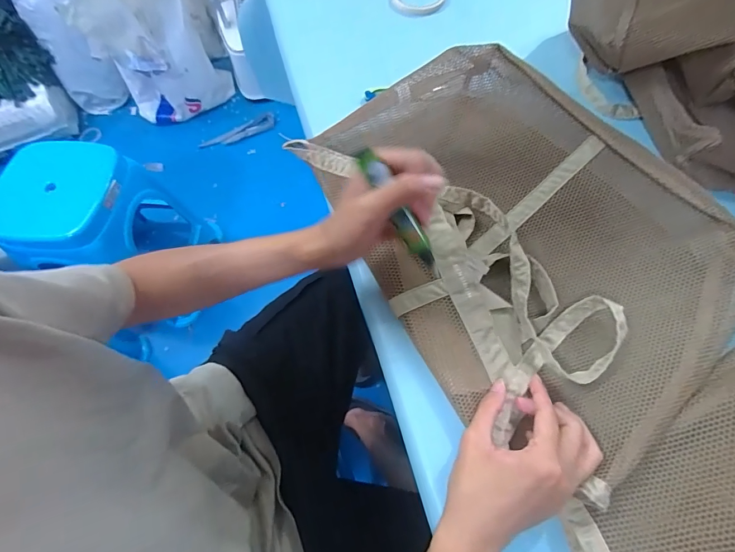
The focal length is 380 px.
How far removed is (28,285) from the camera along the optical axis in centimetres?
29.9

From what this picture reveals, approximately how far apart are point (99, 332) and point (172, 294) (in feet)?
0.230

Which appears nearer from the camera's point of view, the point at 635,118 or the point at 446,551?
the point at 446,551

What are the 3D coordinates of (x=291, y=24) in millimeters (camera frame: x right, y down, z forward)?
(-159, -527, 803)

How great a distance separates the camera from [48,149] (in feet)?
3.064

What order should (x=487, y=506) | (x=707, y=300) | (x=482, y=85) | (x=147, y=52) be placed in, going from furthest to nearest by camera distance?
(x=147, y=52), (x=482, y=85), (x=707, y=300), (x=487, y=506)

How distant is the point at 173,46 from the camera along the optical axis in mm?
1486

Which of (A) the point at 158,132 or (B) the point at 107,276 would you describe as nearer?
(B) the point at 107,276

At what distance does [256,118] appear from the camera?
5.108 feet

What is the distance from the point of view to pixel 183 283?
1.268ft

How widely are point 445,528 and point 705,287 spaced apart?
0.332m

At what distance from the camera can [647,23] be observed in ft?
1.602

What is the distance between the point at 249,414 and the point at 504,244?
40.4 centimetres

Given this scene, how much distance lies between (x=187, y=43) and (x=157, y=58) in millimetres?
283

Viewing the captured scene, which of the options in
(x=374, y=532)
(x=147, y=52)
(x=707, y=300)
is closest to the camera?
(x=707, y=300)

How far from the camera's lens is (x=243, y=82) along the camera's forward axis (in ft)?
4.909

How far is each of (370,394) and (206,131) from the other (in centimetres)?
122.9

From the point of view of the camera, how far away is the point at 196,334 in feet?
3.966

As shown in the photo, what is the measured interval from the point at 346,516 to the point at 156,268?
1.520 feet

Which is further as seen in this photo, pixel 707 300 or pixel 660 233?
pixel 660 233

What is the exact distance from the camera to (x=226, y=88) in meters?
1.623

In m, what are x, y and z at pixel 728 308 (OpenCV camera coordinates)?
(0.335, 0.030, 0.356)

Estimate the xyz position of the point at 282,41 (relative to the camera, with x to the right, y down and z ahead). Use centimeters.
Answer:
(-18.7, -51.6, 84.0)
